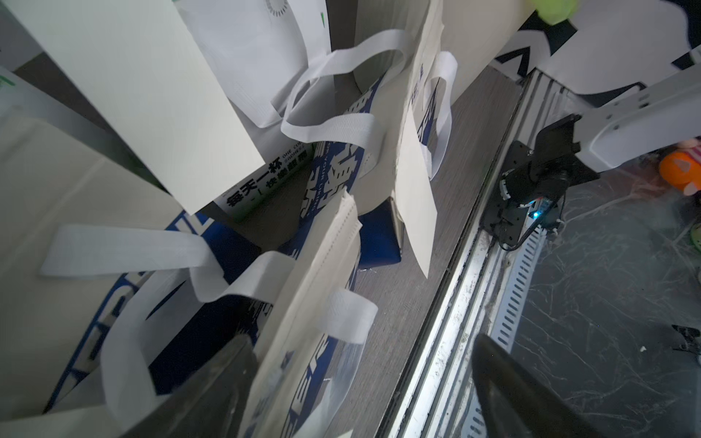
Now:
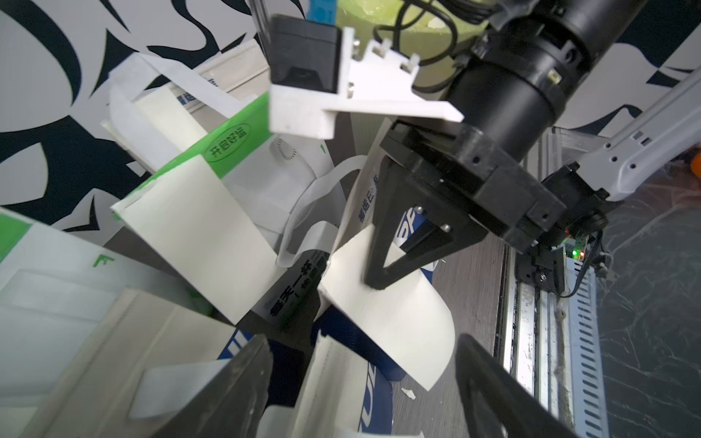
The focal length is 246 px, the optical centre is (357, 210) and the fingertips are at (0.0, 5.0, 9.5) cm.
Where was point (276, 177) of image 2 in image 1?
[259, 34]
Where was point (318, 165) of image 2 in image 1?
[312, 41]
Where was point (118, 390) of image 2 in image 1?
[19, 240]
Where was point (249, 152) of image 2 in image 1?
out of view
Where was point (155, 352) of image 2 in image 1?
[72, 206]
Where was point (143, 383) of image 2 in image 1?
[57, 239]
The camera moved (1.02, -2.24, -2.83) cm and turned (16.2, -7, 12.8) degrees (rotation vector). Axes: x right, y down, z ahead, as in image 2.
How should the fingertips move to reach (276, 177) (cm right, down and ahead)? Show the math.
In image 1: (259, 34)
Lens distortion: small, but non-square pixels can throw off triangulation
Depth by eye ≈ 27.1 cm
Right of the camera = (x − centre x) × depth ÷ focal length = (276 − 357) × 27.1 ÷ 246 = -8.9 cm
Down from the camera = (y − centre y) × depth ÷ focal length = (177 − 210) × 27.1 ÷ 246 = -3.6 cm
From the fingertips = (right, down, depth) − fingertips = (-8.9, -3.6, 27.1) − (0.0, 5.0, 9.5) = (-8.9, -8.6, 17.6) cm
Between the fingers? no
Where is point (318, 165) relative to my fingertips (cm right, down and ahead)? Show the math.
In image 1: (312, 41)
Lens distortion: small, but non-square pixels can throw off triangulation
Depth by eye ≈ 29.8 cm
Right of the camera ≈ -4.8 cm
Down from the camera ≈ -5.2 cm
From the fingertips = (right, down, depth) − fingertips = (-4.8, -5.2, 29.8) − (0.0, 5.0, 9.5) = (-4.8, -10.2, 20.3) cm
Between the fingers? no
